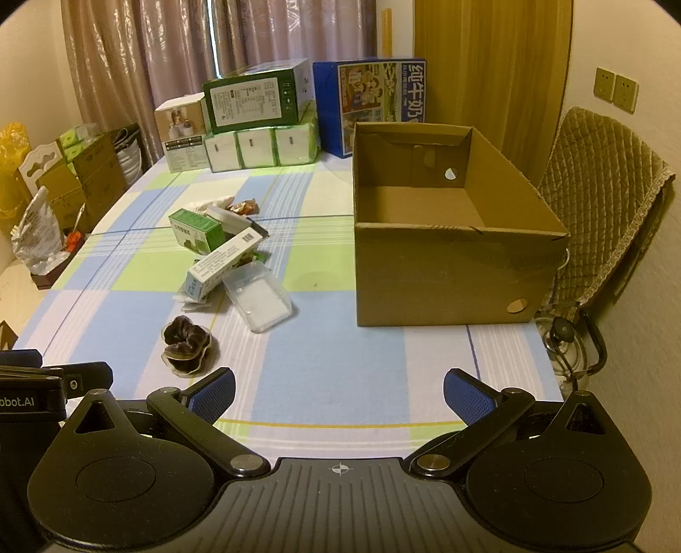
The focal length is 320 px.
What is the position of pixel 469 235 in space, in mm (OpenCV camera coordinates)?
(110, -51, 254)

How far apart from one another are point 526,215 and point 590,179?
0.53 m

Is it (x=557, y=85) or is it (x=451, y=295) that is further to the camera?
(x=557, y=85)

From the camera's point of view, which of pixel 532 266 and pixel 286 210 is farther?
pixel 286 210

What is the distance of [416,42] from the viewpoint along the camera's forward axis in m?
0.62

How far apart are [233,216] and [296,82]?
33.2cm

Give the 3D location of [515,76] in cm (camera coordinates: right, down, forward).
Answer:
(50.2, -62.6, 65.4)

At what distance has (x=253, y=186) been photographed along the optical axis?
0.61m

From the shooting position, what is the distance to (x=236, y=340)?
1.124 feet

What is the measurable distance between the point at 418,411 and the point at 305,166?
562mm

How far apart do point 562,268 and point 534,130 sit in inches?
17.65

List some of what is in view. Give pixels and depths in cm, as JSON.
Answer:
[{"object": "box", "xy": [451, 238], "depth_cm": 25.8}]

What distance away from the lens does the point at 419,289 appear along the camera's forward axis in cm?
30.3

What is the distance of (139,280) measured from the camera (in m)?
0.43

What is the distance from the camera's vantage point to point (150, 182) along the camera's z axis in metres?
0.68

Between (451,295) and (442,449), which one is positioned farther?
(451,295)

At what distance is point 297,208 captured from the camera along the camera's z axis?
536 mm

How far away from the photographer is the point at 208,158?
2.125 ft
